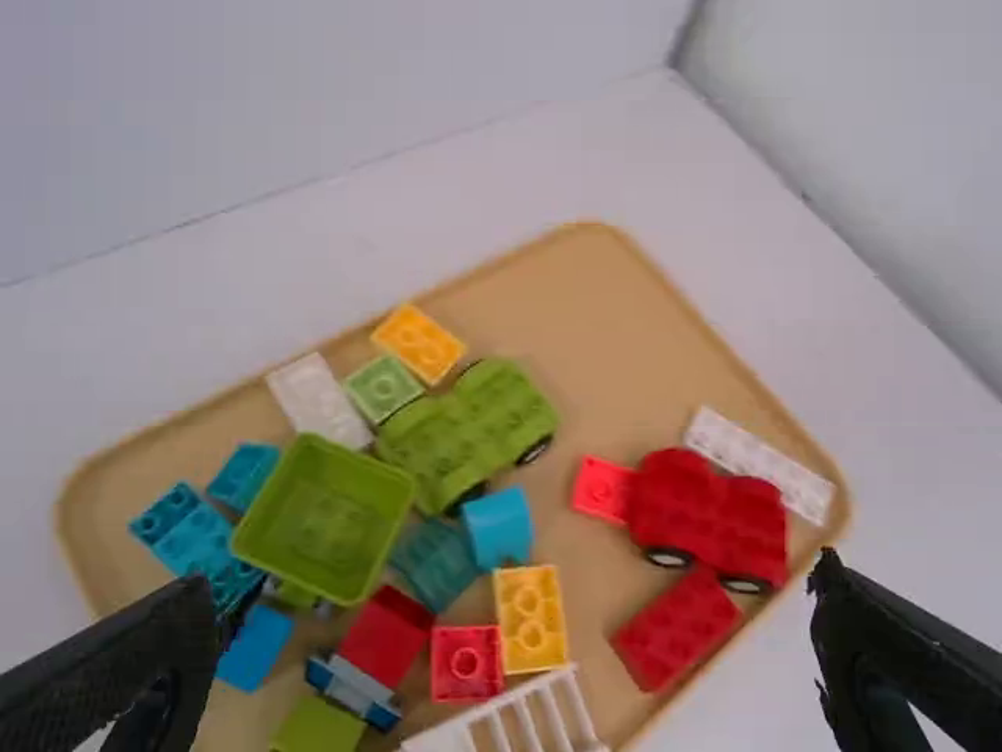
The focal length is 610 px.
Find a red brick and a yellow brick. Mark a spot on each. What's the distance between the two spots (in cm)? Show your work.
Red brick: pixel (465, 663), depth ≈ 28.2 cm
Yellow brick: pixel (531, 619), depth ≈ 29.7 cm
Offset in the image plane ≈ 3.4 cm
Depth offset = 29.7 - 28.2 = 1.5 cm
Straight-line distance = sqrt(offset in the image plane^2 + depth offset^2) = sqrt(3.4^2 + 1.5^2) = 3.7 cm
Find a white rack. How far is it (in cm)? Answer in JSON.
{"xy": [508, 724], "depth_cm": 27.8}
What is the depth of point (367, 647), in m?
0.271
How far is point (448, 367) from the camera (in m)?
0.347
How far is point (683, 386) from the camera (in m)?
0.398
